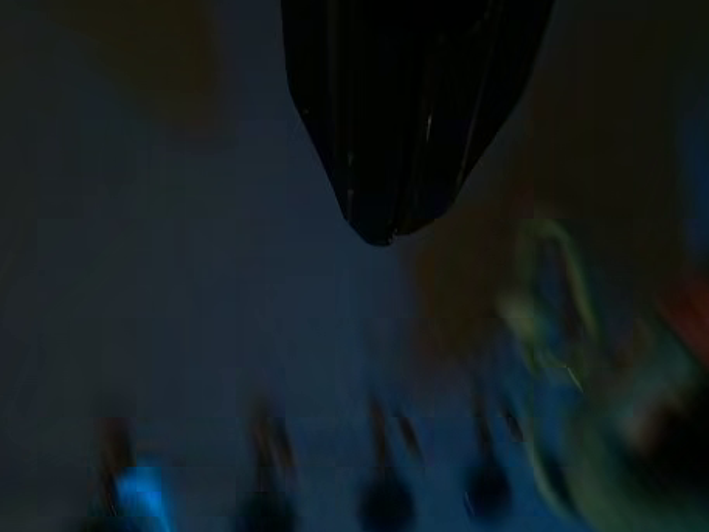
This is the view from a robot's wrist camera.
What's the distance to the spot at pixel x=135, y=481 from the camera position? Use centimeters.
About 18.3 cm.
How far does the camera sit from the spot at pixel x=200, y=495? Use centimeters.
I'd estimate 19.3 cm.
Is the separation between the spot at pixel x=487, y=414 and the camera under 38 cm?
yes
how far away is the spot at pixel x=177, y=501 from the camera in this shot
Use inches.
Somewhere near 7.4 in.
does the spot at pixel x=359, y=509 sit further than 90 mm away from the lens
yes
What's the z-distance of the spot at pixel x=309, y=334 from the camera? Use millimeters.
Looks like 212 mm.
